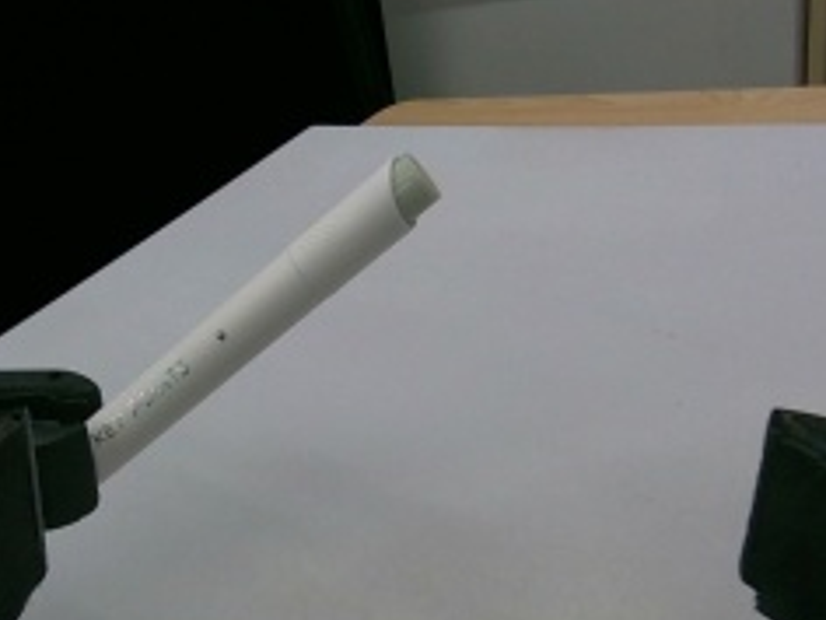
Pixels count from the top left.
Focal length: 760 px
Measured end to end, the white marker-like tube is approximately 8.7cm.
The real width of the white marker-like tube is roughly 1.1cm.
The white marker-like tube is at a depth of 13.3cm.
